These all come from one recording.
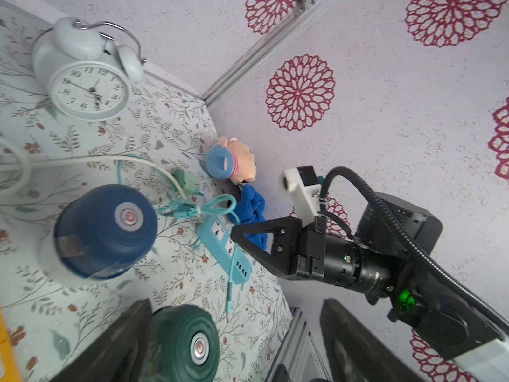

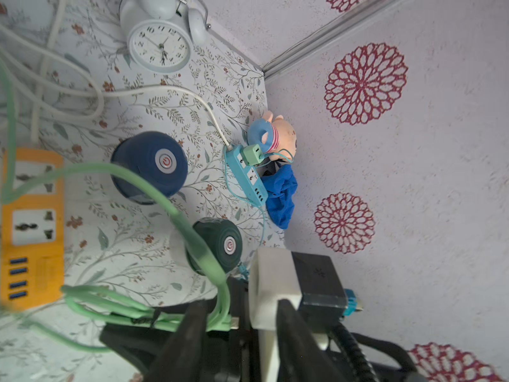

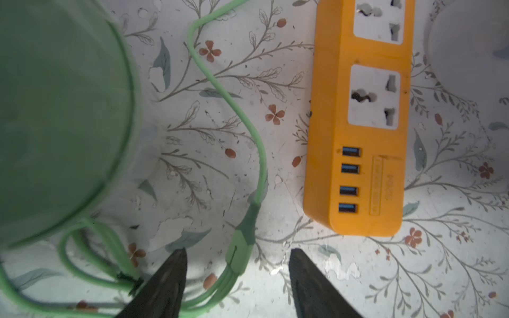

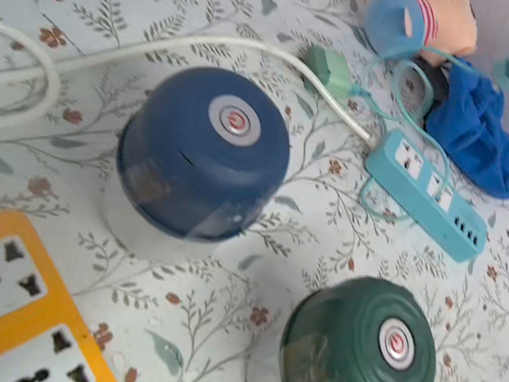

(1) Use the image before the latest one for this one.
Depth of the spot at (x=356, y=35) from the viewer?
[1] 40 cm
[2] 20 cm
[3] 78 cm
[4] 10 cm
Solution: [4]
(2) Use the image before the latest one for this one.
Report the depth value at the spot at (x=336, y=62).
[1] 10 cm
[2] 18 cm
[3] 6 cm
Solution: [1]
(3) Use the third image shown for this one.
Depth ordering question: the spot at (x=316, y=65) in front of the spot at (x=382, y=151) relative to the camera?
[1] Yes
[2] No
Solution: [2]
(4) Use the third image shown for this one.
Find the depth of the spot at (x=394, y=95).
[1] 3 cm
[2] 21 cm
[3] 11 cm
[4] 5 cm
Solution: [3]
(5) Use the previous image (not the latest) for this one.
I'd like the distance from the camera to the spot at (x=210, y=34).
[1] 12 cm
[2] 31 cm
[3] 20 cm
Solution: [1]
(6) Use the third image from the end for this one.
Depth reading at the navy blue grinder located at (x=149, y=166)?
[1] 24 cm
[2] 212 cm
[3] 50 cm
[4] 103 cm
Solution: [1]
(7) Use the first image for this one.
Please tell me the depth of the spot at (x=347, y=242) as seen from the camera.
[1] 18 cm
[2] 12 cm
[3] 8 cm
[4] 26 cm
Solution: [4]
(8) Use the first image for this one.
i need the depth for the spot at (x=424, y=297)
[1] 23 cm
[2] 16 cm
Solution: [1]
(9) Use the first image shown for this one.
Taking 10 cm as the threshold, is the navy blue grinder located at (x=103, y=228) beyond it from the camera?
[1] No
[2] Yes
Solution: [2]
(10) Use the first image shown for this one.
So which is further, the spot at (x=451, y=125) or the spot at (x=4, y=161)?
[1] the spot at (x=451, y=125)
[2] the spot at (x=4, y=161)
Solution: [1]
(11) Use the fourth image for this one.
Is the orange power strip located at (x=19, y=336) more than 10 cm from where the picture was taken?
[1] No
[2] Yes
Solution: [2]
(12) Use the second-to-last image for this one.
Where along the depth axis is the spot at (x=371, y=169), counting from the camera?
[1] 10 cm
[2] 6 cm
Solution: [1]
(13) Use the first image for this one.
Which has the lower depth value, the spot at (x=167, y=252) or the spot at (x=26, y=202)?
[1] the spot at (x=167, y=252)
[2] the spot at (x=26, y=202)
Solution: [2]
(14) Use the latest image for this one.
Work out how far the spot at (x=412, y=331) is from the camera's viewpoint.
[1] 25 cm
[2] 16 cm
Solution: [1]
